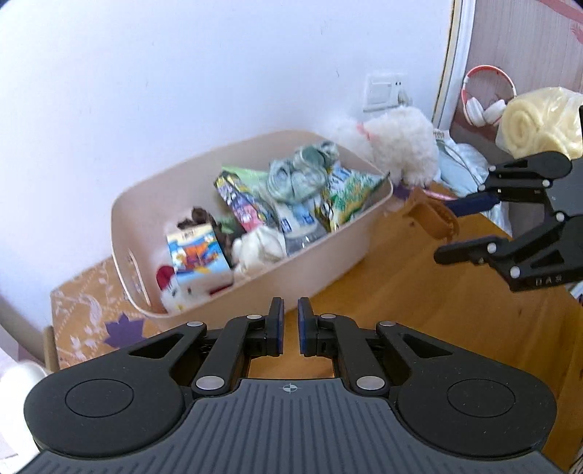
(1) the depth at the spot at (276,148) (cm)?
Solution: Around 39.4cm.
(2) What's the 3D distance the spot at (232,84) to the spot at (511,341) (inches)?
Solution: Looks like 21.4in.
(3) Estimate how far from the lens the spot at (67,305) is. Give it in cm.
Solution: Around 30.6cm.
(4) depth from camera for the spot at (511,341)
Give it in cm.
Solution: Estimated at 27.5cm.
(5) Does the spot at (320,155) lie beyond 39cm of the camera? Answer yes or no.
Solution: No
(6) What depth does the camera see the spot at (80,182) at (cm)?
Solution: Close to 28.0cm.
